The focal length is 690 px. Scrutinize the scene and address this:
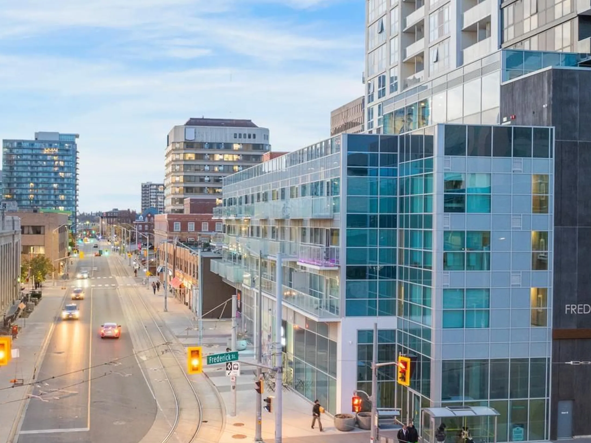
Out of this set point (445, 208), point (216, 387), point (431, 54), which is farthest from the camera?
point (431, 54)

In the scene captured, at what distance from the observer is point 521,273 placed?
113 feet

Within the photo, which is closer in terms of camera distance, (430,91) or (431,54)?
(430,91)

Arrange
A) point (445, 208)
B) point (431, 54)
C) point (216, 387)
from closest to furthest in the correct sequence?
1. point (445, 208)
2. point (216, 387)
3. point (431, 54)

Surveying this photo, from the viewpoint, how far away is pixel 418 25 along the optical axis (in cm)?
6244

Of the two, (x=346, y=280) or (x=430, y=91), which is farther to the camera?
(x=430, y=91)

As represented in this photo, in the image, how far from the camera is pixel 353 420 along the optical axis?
35.4m

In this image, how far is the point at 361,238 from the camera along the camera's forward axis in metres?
37.6

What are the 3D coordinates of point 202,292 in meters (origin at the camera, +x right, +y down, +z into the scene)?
(-9.99, 7.62, 73.13)

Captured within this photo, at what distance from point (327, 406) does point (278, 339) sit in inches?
414

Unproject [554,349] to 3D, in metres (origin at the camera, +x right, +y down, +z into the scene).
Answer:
(12.32, 6.19, 34.69)

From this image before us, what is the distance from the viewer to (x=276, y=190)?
51238 millimetres

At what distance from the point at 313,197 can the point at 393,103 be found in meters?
18.5

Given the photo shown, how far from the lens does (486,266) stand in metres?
34.1

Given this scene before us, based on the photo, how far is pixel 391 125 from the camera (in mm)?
50828

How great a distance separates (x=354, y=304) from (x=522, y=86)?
14097mm

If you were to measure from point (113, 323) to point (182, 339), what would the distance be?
10.3m

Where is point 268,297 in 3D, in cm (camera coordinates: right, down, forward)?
(-207, 574, 5201)

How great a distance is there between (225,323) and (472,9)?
123 ft

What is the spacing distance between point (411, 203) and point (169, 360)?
25361mm

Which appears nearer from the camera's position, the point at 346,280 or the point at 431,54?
the point at 346,280

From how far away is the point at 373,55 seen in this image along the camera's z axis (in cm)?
7073

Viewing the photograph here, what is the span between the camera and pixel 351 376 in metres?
36.7
